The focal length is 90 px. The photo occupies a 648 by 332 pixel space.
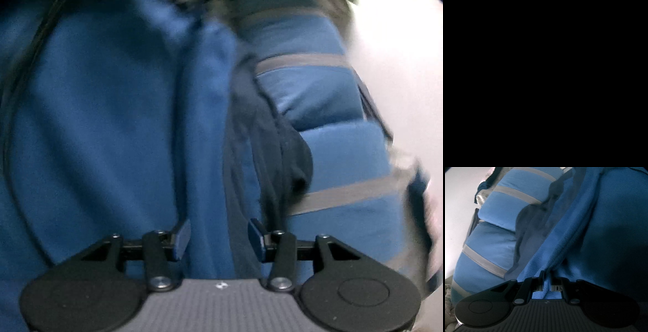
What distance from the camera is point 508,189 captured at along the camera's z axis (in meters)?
0.38

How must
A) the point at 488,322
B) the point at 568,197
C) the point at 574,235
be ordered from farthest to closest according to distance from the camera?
the point at 568,197 > the point at 574,235 > the point at 488,322

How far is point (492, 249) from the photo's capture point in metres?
0.36

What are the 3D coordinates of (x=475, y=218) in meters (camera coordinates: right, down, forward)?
(-0.427, -0.204, 0.419)

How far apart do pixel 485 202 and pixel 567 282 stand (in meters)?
0.54

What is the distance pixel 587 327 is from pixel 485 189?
0.72 meters

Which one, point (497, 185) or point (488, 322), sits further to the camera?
point (497, 185)

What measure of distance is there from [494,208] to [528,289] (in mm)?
460

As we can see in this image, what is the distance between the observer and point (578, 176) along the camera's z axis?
0.22 meters

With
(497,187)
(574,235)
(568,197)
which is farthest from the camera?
(497,187)

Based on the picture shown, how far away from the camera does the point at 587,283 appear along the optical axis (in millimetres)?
81

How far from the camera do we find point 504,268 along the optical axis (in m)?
0.37

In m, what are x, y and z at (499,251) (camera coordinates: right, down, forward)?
(-0.201, -0.001, 0.366)

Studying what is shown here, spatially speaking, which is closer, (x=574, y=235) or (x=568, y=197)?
(x=574, y=235)

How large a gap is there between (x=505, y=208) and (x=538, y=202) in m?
0.16

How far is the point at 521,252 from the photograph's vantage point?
0.34 metres

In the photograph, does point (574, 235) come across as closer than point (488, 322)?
No

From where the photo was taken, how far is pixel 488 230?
37.3 centimetres

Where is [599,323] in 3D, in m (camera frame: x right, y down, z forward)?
(0.029, 0.040, 0.035)

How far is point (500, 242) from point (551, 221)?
24.3 cm

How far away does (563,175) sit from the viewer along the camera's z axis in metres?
0.36

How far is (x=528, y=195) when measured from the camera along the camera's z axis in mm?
407

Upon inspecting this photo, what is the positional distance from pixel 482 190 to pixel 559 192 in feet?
1.66
